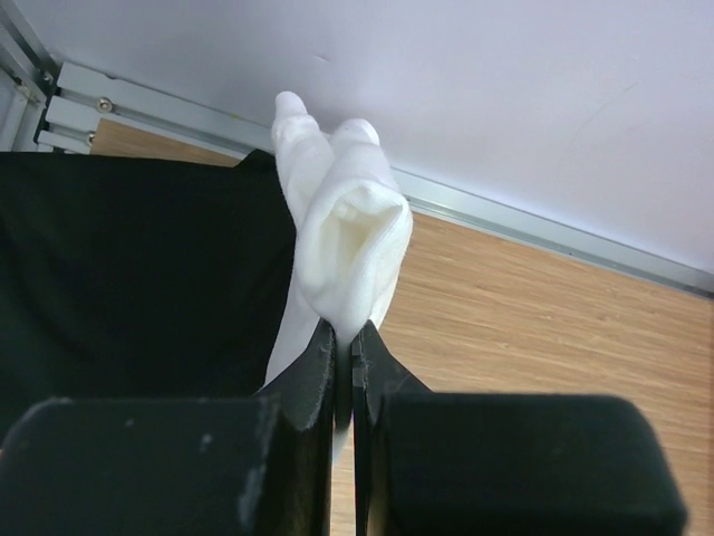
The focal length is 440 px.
[request] Quick one: depth of the point at (302, 153)?
[reply] About 17.4 centimetres
[request] How far off is the point at (608, 304) from whoever took this picture?
[reply] About 46.9 centimetres
[request] Along the viewing direction, how far away is the point at (656, 161)?
[reply] About 30.0 centimetres
[request] Give me the range from the camera to the point at (479, 163).
[reply] About 37.1 centimetres
[request] Say which is nearer to the lens: the point at (222, 160) or the point at (605, 91).
[reply] The point at (605, 91)
